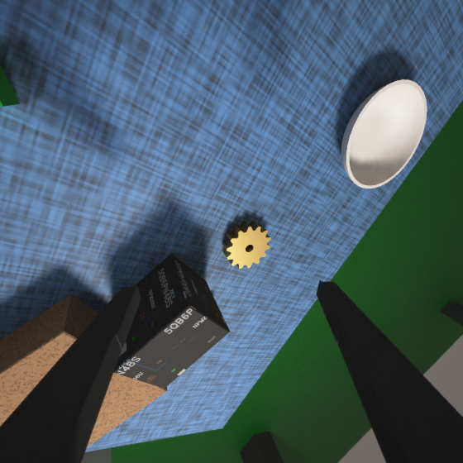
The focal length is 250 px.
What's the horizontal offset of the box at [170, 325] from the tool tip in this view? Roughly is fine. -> Left by 4 cm
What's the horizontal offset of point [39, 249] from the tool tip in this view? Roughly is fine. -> Left by 13 cm
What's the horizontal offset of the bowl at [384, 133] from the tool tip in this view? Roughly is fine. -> Right by 15 cm
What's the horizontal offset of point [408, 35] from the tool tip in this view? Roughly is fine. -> Right by 15 cm
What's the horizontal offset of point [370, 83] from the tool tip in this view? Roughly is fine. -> Right by 13 cm
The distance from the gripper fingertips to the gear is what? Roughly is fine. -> 9 cm
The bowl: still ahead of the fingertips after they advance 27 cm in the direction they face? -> No
